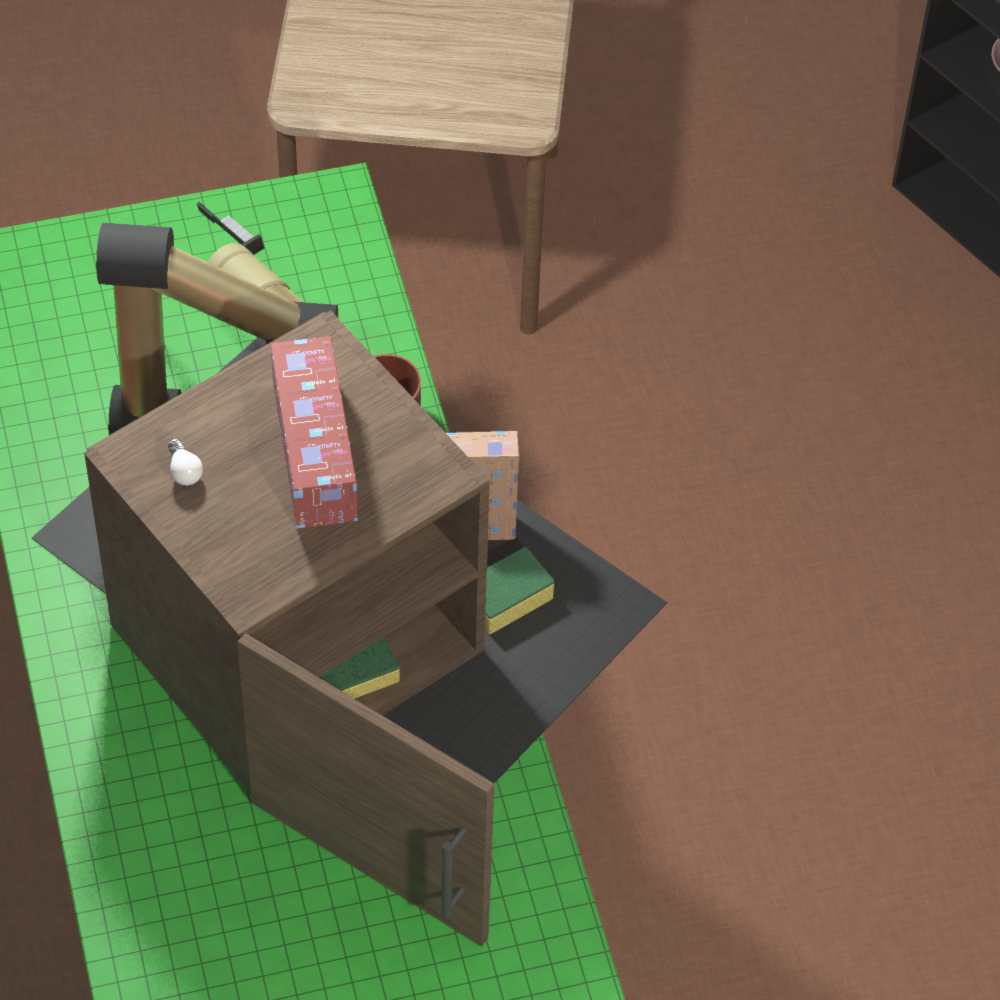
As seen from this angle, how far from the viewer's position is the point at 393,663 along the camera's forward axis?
142.48 inches

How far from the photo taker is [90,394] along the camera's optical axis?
3906mm

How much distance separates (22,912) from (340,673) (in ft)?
2.86

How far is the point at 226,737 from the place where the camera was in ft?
11.56

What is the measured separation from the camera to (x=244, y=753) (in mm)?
3495

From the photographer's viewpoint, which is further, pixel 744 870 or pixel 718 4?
pixel 718 4

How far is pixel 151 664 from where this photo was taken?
3.63 meters

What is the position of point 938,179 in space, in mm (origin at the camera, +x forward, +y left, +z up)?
(5052, -737, 539)

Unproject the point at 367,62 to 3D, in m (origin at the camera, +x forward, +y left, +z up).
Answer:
(4.561, 0.201, 0.664)

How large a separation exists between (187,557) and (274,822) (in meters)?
0.40

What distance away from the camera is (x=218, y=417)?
3438mm

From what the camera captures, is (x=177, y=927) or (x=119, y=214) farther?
(x=119, y=214)

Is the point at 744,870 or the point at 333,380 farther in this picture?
the point at 744,870

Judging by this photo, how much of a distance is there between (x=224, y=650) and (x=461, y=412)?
4.806ft

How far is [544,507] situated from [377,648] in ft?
3.48

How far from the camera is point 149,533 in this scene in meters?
3.35

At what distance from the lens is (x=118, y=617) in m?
3.65
